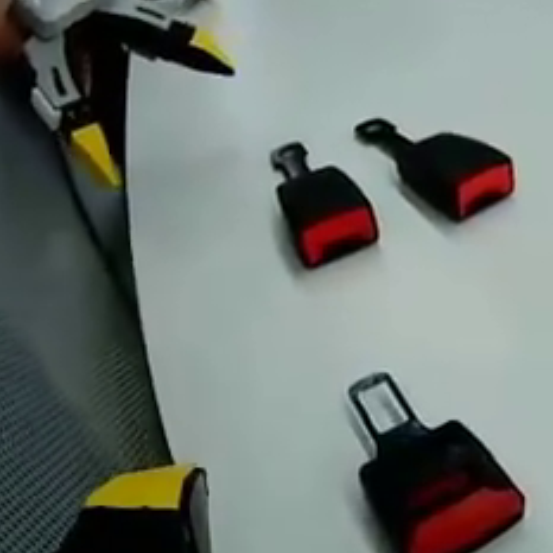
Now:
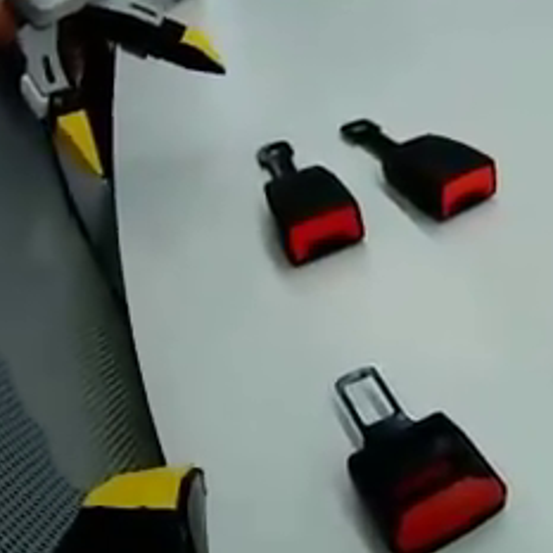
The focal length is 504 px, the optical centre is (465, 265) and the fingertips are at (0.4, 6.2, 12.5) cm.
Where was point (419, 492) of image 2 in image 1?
[433, 504]
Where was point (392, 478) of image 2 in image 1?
[406, 488]
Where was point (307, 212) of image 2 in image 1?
[320, 214]
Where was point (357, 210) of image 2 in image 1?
[371, 210]
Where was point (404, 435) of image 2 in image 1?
[419, 444]
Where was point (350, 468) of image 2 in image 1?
[362, 478]
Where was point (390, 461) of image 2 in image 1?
[404, 471]
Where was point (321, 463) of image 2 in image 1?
[333, 472]
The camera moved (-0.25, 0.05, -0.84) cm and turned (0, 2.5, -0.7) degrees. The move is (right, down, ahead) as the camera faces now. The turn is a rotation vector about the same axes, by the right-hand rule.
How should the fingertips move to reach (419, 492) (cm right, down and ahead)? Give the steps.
In image 1: (433, 504)
Lens distortion: too large to triangulate
Estimated depth ≈ 17.2 cm
Right of the camera ≈ -1.7 cm
Down from the camera ≈ 8.4 cm
From the fingertips = (right, down, depth) - fingertips = (-1.7, 8.4, 17.2) - (0.4, 6.2, 12.5) = (-2.1, 2.2, 4.7) cm
Would the fingertips close on that exact spot? no
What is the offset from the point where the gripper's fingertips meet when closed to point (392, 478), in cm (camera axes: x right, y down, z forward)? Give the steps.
In image 1: (406, 488)
Lens distortion: large, but it has little effect on this depth
With the camera's turn undone = (406, 488) rotated by (0, -2.5, 0.7) degrees = (381, 489)
Parallax in x = 381 - 392 = -11 px
Pixels from centre = 381 - 465 = -84 px
Depth = (focal length × move right - pixels from centre × move ahead) / parallax = (504 × (-0.25) - (-84) × (-0.84)) / (-11) = (-126 - 70.56) / (-11) = -196.56 / (-11) = 17.9 cm
Right of the camera ≈ -2.8 cm
Down from the camera ≈ 8.1 cm
From the fingertips = (right, down, depth) - fingertips = (-2.8, 8.1, 17.9) - (0.4, 6.2, 12.5) = (-3.2, 1.9, 5.4) cm
Would the fingertips close on that exact spot? no
